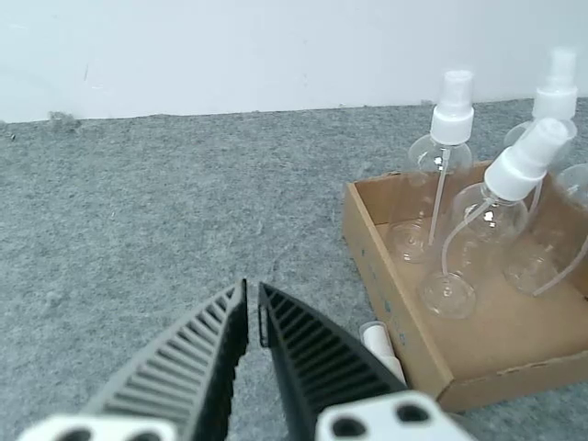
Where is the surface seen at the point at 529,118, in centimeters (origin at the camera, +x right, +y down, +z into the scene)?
(27.3, -12.0, 48.1)

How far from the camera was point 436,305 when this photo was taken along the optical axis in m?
0.292

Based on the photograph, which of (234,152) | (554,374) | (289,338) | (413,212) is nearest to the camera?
(289,338)

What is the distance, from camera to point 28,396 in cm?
25.0

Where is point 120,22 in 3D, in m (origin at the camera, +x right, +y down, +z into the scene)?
(-0.168, -0.195, 0.407)

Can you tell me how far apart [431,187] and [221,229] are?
17.0cm

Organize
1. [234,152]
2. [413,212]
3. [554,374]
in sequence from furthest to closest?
[234,152] > [413,212] > [554,374]

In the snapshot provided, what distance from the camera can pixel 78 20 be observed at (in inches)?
15.82

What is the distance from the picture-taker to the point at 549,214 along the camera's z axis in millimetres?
319

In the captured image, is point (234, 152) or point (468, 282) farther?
point (234, 152)

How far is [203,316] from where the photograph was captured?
0.346ft

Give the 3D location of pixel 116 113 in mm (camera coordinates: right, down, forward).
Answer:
(-200, -123, 470)

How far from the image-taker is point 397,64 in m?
0.465

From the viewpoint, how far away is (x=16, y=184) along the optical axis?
391mm

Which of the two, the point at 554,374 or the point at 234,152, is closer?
the point at 554,374

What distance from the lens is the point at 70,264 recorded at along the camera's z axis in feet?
1.057

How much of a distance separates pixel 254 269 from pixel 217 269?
29mm

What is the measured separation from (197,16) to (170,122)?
4.57 inches

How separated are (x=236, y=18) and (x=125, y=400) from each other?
0.412 meters

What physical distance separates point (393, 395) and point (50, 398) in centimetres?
24.7

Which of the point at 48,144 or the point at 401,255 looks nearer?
the point at 401,255

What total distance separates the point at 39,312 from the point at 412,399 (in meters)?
0.294

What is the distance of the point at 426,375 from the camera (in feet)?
0.723
